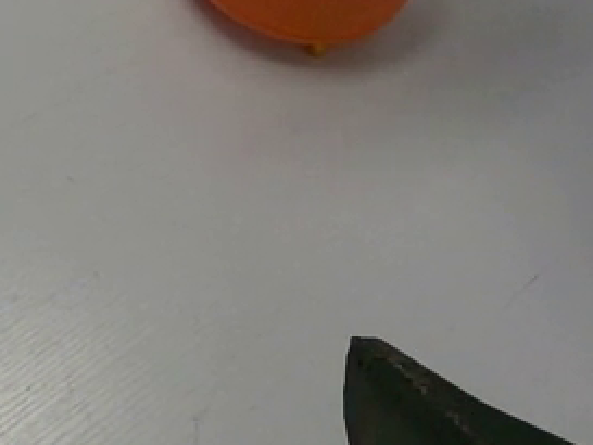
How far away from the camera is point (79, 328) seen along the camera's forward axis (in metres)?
0.386

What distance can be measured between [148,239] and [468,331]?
0.170 m

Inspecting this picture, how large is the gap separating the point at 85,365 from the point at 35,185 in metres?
0.097

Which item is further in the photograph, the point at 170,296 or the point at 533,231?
the point at 533,231

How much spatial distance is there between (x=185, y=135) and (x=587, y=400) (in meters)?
0.246

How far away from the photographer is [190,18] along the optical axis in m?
0.494

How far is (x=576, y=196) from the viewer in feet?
1.720

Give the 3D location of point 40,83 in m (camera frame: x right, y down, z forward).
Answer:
(-0.136, -0.074, 0.440)

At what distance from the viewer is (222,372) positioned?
15.75 inches

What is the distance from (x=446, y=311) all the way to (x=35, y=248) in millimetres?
212

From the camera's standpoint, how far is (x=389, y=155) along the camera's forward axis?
1.622ft

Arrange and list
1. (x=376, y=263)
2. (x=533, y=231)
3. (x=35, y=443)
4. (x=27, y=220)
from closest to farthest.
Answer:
1. (x=35, y=443)
2. (x=27, y=220)
3. (x=376, y=263)
4. (x=533, y=231)

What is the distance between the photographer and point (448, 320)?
1.497 ft

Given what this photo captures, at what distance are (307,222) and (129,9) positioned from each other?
0.160 metres

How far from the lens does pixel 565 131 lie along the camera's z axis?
21.47 inches

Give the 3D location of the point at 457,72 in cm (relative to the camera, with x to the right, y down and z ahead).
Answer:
(9.3, -8.9, 54.0)

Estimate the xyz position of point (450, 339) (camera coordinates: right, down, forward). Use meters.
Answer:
(0.076, 0.060, 0.451)

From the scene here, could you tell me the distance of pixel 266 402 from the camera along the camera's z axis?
1.314 feet

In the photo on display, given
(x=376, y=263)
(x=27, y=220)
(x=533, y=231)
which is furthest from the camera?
(x=533, y=231)

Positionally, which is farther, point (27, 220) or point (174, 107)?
point (174, 107)

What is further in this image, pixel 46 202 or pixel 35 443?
pixel 46 202

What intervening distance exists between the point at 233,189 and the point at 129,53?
3.90 inches

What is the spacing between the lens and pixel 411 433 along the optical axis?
0.380 feet
